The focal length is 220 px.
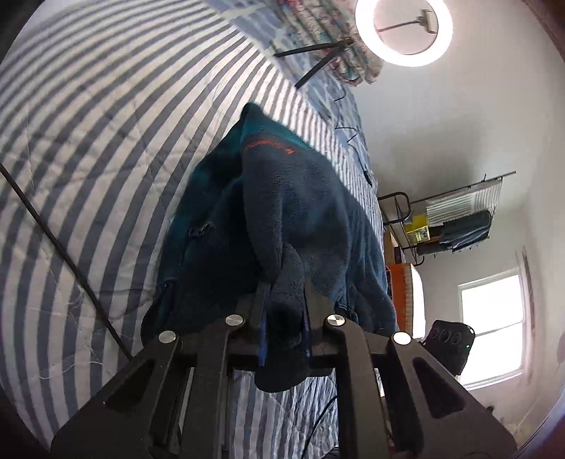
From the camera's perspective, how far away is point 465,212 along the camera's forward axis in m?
1.892

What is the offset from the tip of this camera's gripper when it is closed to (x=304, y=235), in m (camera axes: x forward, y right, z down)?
(0.010, 0.015, -0.028)

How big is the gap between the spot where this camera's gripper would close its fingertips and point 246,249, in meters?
0.029

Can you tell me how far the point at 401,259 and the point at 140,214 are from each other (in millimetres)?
2339

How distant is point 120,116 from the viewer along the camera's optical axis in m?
0.135

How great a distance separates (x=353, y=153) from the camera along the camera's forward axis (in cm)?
74.1

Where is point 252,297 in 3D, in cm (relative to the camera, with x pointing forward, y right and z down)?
(9.3, -1.3, 3.2)

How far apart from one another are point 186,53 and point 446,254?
402.2cm

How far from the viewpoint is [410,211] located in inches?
76.99

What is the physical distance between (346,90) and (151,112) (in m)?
1.409

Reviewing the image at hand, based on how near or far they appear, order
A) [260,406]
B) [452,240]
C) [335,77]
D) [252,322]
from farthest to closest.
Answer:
1. [452,240]
2. [335,77]
3. [260,406]
4. [252,322]

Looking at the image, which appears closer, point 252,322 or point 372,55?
point 252,322

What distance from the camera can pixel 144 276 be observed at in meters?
0.137

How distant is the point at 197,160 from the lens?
0.201 metres

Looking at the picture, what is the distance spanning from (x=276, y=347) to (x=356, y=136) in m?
0.991

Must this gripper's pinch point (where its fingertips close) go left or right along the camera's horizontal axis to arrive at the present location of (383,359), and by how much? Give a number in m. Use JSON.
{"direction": "right", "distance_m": 0.036}

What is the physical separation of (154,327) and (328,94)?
2.981 feet

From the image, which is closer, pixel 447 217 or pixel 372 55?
pixel 372 55

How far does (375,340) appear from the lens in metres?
0.067

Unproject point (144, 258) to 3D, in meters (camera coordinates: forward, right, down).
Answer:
(0.141, -0.105, 0.026)

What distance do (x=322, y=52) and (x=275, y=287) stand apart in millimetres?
1033

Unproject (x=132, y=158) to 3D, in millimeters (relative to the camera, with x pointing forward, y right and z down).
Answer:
(145, -126, -56)

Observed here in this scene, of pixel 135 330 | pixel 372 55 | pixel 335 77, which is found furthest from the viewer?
pixel 335 77

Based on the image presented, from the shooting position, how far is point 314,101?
0.567m

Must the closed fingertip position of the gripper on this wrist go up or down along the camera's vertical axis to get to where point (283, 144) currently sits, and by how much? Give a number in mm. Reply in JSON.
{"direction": "up", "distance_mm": 98}

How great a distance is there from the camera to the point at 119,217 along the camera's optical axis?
13.0 cm

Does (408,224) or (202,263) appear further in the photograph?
(408,224)
